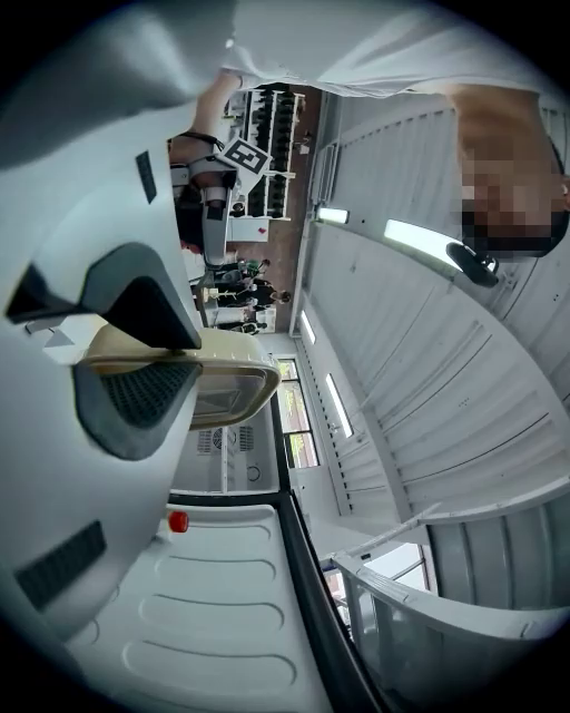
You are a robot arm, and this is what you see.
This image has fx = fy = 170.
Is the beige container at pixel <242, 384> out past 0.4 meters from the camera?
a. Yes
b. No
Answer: b.
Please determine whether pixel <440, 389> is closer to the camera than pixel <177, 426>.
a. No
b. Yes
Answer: a.
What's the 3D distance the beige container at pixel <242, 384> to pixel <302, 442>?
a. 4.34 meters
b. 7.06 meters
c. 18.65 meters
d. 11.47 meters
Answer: a.
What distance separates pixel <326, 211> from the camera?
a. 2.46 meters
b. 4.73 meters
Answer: a.
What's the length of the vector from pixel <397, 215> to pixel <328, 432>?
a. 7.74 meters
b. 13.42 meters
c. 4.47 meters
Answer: c.
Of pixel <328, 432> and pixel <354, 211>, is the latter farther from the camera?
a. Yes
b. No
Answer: b.
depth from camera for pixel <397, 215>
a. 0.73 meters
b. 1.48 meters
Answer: b.
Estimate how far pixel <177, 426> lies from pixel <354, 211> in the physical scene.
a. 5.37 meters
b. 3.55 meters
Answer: b.
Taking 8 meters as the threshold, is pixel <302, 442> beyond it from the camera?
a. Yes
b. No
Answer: b.
